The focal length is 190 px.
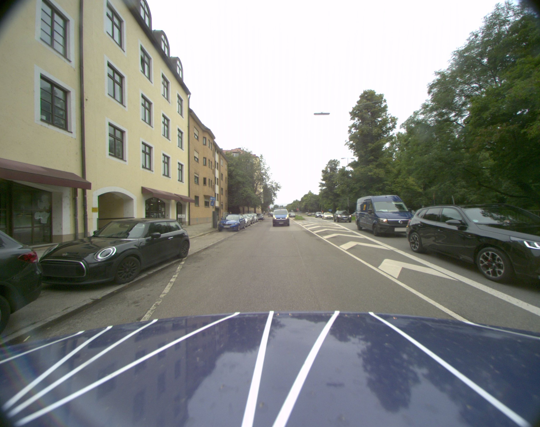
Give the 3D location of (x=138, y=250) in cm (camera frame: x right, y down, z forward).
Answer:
(-328, 92, 487)

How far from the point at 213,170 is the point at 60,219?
21863 mm

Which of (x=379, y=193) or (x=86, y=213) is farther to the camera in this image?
(x=379, y=193)

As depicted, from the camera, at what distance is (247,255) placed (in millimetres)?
7637

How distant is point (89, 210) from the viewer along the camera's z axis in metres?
9.65

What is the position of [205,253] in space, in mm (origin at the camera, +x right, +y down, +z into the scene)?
(-2805, 1726, 8425)

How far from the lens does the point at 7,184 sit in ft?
22.8

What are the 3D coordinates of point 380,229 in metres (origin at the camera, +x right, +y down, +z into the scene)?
(6.21, 0.91, 10.80)

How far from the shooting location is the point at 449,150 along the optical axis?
50.7ft

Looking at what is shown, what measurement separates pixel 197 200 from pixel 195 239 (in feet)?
45.5

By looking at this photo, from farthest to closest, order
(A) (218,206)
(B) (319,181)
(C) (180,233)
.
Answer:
(B) (319,181) > (A) (218,206) > (C) (180,233)

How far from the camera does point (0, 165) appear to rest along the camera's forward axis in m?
6.39

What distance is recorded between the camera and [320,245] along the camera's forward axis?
947 centimetres

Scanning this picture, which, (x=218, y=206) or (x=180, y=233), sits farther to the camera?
(x=218, y=206)

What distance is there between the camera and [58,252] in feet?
14.0

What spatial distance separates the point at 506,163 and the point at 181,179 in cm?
2484

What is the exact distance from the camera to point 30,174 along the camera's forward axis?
695 cm

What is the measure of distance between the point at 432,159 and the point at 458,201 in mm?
51408

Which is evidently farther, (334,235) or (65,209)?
(334,235)

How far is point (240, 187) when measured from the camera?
1631 inches

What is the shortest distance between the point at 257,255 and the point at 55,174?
29.4 feet

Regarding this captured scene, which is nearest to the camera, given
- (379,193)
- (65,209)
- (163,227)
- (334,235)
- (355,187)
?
(163,227)

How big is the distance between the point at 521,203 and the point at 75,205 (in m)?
60.3
